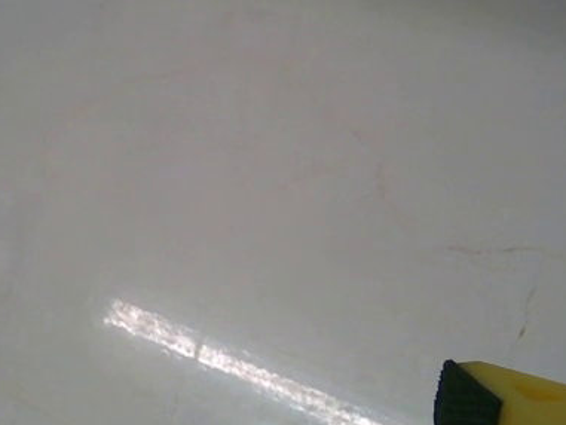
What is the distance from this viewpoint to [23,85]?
30.7 centimetres

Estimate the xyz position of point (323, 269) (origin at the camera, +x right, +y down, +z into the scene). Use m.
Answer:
(0.018, 0.026, 0.275)

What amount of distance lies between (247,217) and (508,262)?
11.4cm

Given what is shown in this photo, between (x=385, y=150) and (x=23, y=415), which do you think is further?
(x=23, y=415)

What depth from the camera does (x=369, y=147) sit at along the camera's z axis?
0.266 meters

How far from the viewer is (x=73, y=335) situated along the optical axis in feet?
1.020

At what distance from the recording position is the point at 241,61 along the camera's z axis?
0.276 m

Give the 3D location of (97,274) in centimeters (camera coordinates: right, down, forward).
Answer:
(-9.9, 3.3, 30.4)

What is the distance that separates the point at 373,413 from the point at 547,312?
0.086 meters

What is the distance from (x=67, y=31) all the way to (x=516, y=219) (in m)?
0.237

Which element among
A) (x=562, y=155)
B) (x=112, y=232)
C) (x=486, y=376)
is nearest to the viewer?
(x=486, y=376)

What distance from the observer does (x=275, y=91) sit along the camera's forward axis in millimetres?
273

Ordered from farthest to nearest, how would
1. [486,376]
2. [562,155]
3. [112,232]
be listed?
[112,232] > [562,155] > [486,376]

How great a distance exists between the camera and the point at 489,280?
260 mm

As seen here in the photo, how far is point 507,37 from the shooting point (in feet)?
0.820

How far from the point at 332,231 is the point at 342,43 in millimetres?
85

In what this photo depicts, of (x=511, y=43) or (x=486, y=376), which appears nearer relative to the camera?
(x=486, y=376)

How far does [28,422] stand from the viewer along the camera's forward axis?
0.323m

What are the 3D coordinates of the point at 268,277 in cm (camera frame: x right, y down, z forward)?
(-0.8, 3.0, 28.2)

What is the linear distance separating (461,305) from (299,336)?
0.239 ft

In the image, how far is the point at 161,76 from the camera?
0.939 feet
